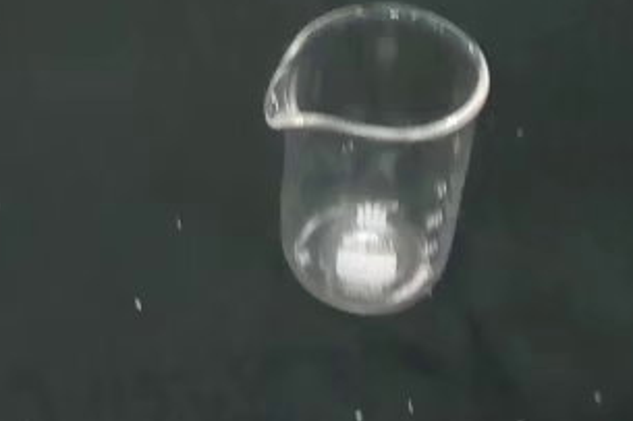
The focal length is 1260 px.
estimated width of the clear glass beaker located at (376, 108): 49 millimeters
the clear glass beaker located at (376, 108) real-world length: 89 millimeters
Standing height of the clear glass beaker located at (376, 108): 75 millimeters
